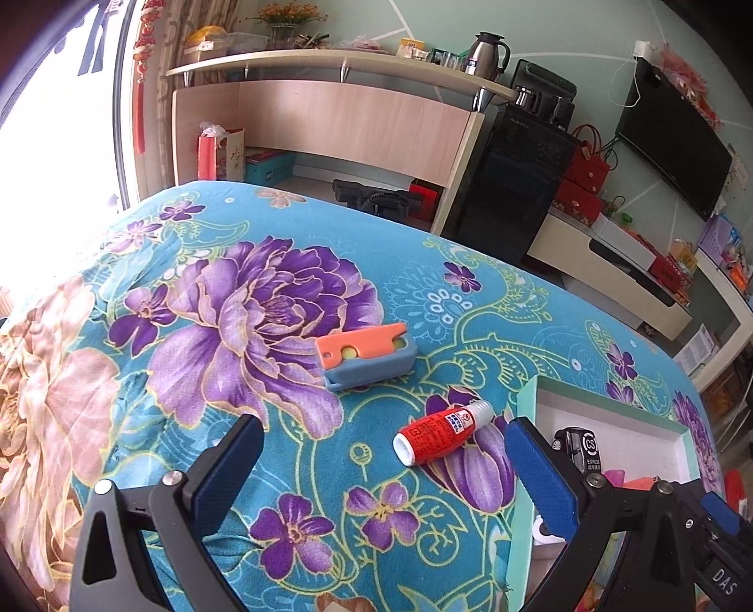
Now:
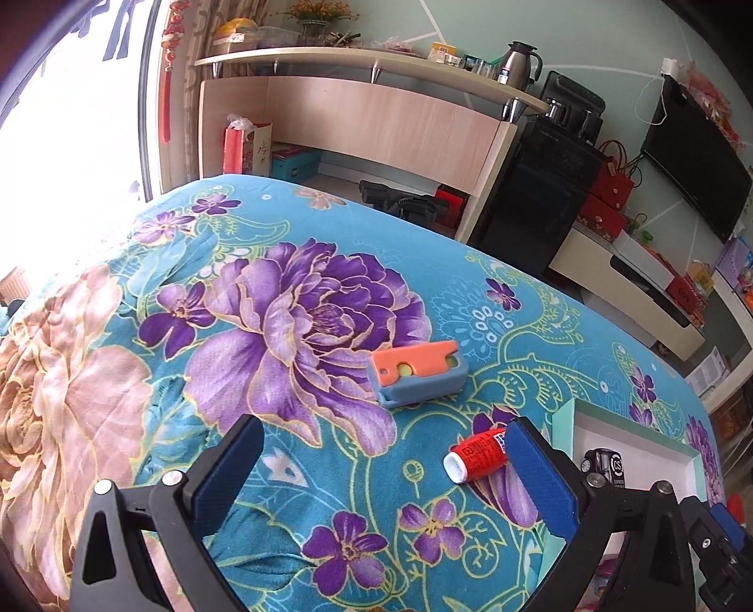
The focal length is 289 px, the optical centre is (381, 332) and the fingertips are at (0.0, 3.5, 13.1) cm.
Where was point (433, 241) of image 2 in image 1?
[392, 230]
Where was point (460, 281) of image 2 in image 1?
[417, 266]
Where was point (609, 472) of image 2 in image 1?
[581, 452]
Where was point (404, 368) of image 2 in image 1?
[348, 351]
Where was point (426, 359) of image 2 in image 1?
[372, 342]
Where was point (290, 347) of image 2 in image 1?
[242, 338]
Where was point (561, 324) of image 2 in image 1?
[527, 303]
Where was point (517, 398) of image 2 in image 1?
[476, 379]
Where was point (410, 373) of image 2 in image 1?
[355, 356]
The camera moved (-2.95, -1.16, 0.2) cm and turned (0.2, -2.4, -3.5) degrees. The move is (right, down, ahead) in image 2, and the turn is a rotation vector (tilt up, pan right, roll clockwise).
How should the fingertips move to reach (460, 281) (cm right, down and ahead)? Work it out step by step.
Same point in image 1: (417, 266)
Lens distortion: too large to triangulate
Depth ≈ 29.4 cm
Right of the camera ≈ 8.3 cm
Down from the camera ≈ -5.4 cm
From the fingertips = (right, down, depth) − fingertips = (8.3, -5.4, 29.4) − (0.0, 3.5, 13.1) = (8.3, -8.9, 16.3) cm
Between the fingers? no
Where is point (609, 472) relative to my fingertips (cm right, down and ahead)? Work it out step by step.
Same point in image 1: (581, 452)
Lens distortion: too large to triangulate
Depth ≈ 15.0 cm
Right of the camera ≈ 17.4 cm
Down from the camera ≈ 10.8 cm
From the fingertips = (right, down, depth) − fingertips = (17.4, 10.8, 15.0) − (0.0, 3.5, 13.1) = (17.4, 7.3, 1.9) cm
Between the fingers? no
